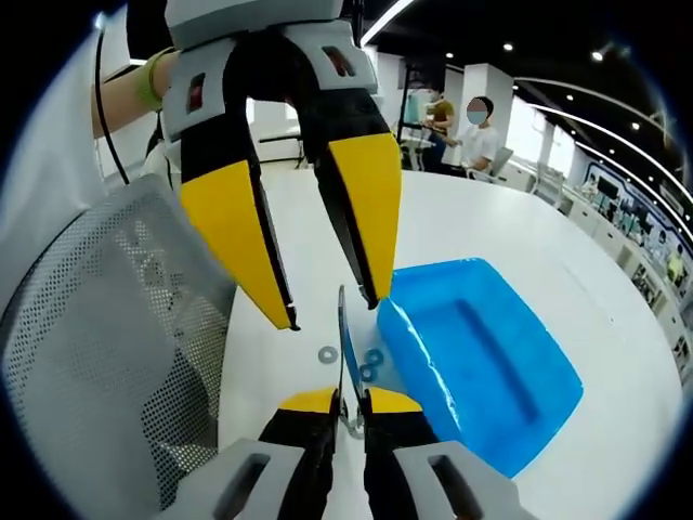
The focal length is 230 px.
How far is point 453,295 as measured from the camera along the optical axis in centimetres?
21.6

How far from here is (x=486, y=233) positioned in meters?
0.371

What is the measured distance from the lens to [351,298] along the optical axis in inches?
9.02

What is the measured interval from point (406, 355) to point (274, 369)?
0.334ft

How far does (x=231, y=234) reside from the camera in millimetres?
52

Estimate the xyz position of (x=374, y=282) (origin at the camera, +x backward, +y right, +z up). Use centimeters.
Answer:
(-6.2, 0.7, -0.2)

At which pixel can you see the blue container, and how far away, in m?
[487, 359], 0.172 m

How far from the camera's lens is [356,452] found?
0.391 ft

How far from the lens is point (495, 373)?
0.161m

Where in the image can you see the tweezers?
(344, 347)

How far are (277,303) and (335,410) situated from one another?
5.4 centimetres

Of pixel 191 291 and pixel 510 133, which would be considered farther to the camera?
pixel 510 133

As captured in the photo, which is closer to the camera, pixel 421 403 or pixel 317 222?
pixel 421 403

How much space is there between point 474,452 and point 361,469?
8.3cm

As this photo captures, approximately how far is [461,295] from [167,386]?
0.297 metres

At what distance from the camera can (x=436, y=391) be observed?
115mm

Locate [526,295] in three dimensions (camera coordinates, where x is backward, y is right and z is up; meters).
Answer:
(-0.246, 0.243, -0.025)

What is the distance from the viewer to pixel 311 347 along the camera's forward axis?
0.183 m

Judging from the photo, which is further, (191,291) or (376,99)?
(191,291)
